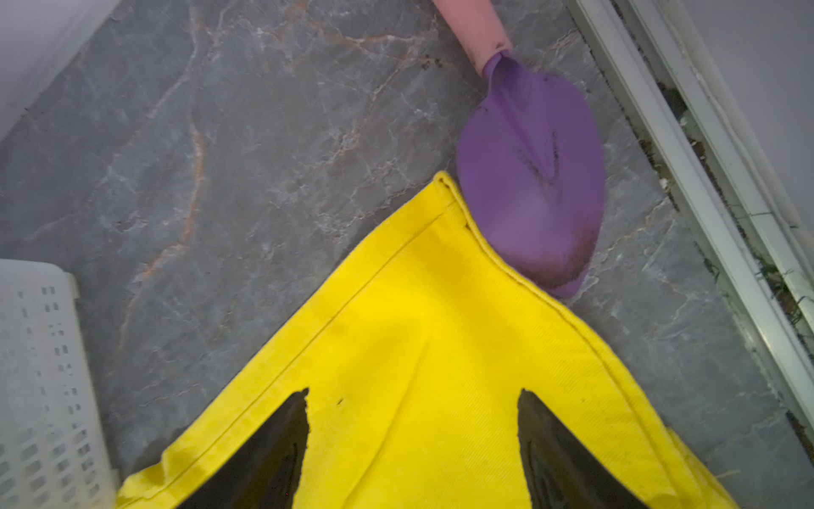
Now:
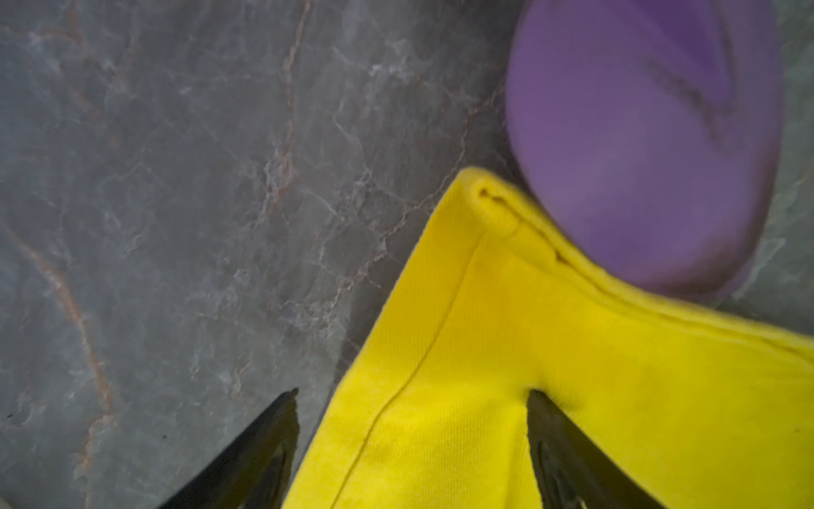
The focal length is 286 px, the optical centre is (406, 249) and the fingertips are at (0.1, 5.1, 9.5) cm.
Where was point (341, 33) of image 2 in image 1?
[407, 88]
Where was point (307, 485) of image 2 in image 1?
[283, 340]
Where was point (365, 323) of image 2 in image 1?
[359, 239]
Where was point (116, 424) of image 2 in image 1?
[183, 253]
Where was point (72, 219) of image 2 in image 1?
[228, 122]
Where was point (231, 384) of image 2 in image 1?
[267, 252]
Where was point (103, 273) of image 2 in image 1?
[228, 157]
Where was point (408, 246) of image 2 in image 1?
[400, 204]
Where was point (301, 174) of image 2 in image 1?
[361, 147]
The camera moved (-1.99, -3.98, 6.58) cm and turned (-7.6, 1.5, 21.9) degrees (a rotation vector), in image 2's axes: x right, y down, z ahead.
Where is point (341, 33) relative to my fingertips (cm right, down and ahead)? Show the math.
Same point in image 1: (407, 88)
Lens distortion: small, but non-square pixels can throw off triangulation
Estimated depth ≈ 8.2 cm
Right of the camera ≈ -1.9 cm
Down from the camera ≈ -5.8 cm
From the fingertips = (right, down, depth) - fingertips = (-1.9, -5.8, 8.2) - (0.1, 5.1, 9.5) = (-2.0, -10.9, -1.3) cm
Would closing now pinch that exact spot? no
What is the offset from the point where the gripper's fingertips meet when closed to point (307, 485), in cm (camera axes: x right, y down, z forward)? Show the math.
Same point in image 1: (283, 340)
Lens distortion: small
Without the rotation = (283, 340) rotated by (7.6, -1.5, -21.9) degrees = (314, 340)
Disparity in y = 340 - 485 = -145 px
Pixels from centre = 340 - 249 = 91 px
Depth = (focal length * move down - pixels from centre * move ahead) / disparity = (286 * (-3.98) - 91 * 6.58) / (-145) = (-1138.28 - 598.78) / (-145) = -1737.06 / (-145) = 12.0 cm
Right of the camera ≈ -4.2 cm
Down from the camera ≈ 9.3 cm
From the fingertips = (right, down, depth) - fingertips = (-4.2, 9.3, 12.0) - (0.1, 5.1, 9.5) = (-4.3, 4.2, 2.5) cm
Would closing now pinch that exact spot? no
